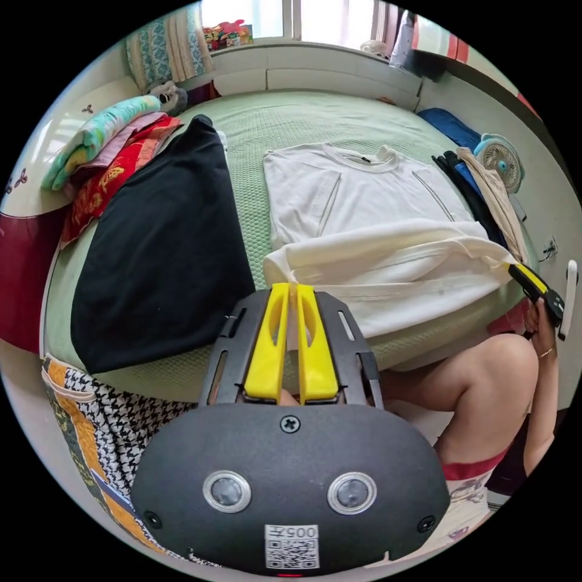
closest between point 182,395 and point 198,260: Point 198,260.
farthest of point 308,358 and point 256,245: Point 256,245.
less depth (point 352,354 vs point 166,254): Point 352,354.
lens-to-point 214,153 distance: 18.7 cm.
